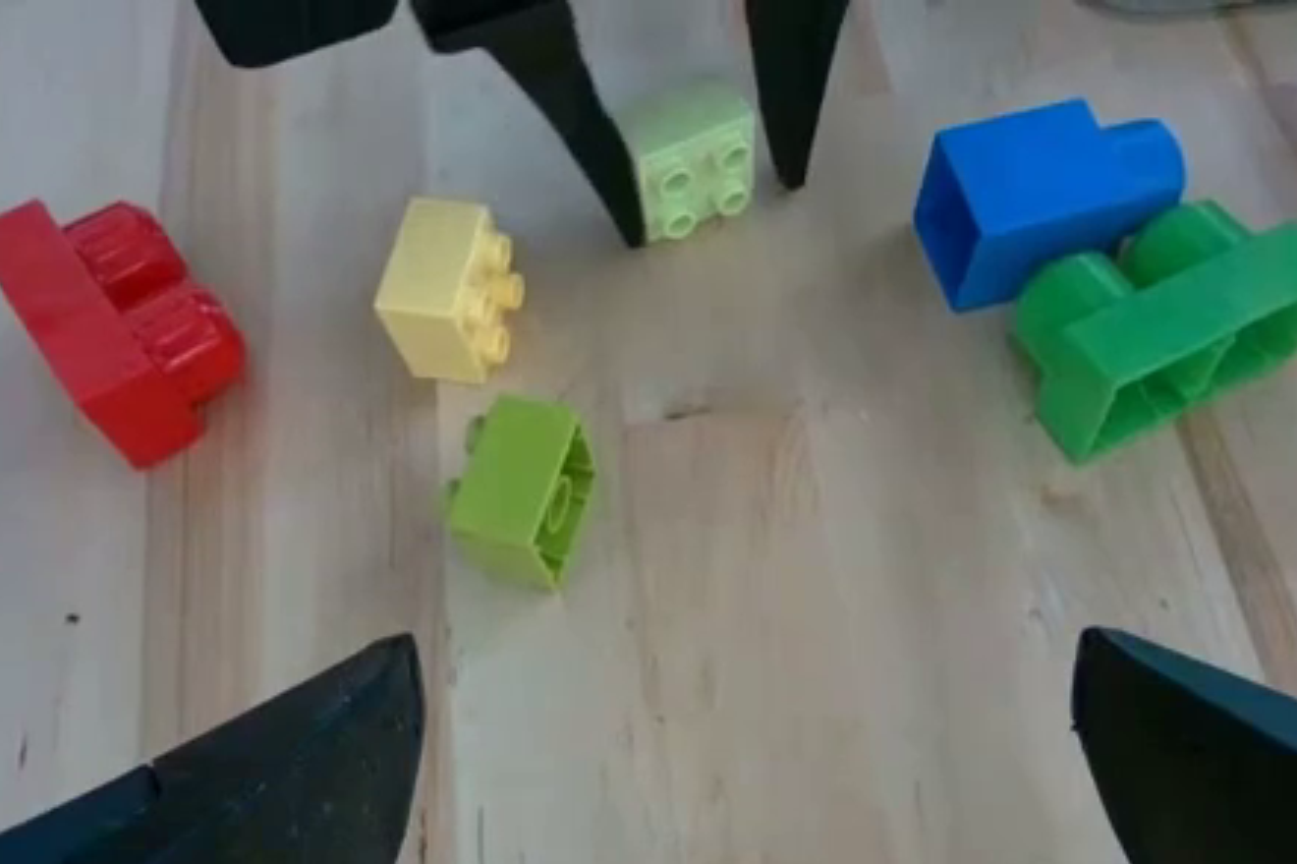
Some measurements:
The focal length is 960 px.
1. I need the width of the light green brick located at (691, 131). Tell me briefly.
Looks like 0.030m.
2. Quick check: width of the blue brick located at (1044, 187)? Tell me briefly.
0.035m
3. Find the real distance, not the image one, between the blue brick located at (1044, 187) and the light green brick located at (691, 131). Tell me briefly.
0.084m or so.
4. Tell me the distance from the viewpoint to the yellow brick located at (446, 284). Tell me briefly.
Close to 0.218m.
